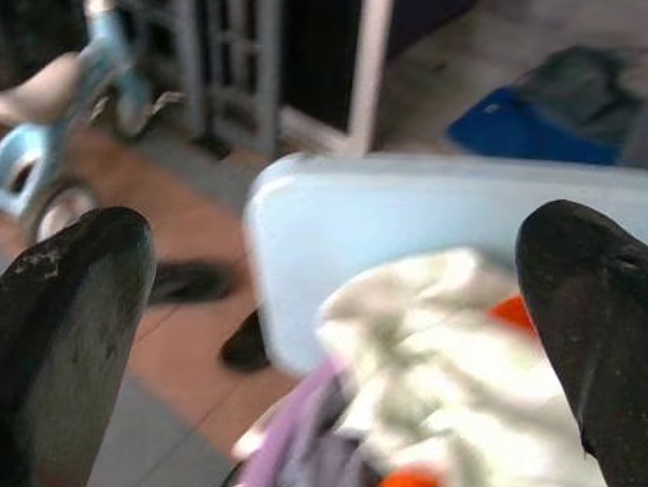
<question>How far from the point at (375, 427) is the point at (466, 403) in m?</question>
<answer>0.043</answer>
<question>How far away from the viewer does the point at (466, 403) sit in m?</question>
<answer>0.252</answer>
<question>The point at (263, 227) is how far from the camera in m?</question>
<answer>0.365</answer>
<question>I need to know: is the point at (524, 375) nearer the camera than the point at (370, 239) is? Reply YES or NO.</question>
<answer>YES</answer>
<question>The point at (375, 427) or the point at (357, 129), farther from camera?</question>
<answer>point at (357, 129)</answer>
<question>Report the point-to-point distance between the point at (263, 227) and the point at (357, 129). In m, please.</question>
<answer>0.915</answer>
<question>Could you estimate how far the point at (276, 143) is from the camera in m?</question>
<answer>1.232</answer>
